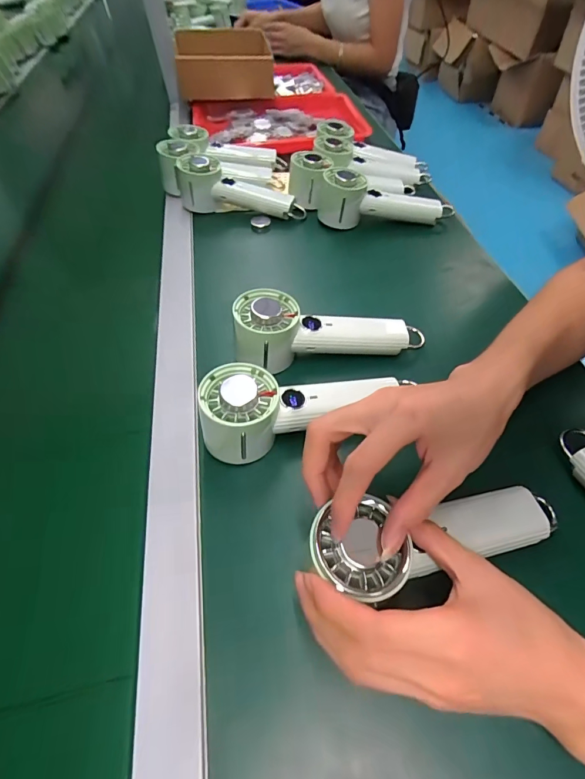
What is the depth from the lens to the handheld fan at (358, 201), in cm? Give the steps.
Edge pixels: (316, 207), (451, 207)
Physical size parallel to the image plane ~ 19.4 cm
Size in pixels = 451 - 316 = 135 px
Focal length ~ 390 px
Distance from the camera = focal length * physical size / size in pixels = 390 * 19.4 / 135 = 56.0 cm
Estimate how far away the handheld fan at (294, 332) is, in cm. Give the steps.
Edge pixels: (233, 301), (422, 346)
Physical size parallel to the image plane ~ 19.9 cm
Size in pixels = sqrt((422 - 233)**2 + (346 - 301)**2) = 194 px
Distance from the camera = focal length * physical size / size in pixels = 390 * 19.9 / 194 = 40.0 cm
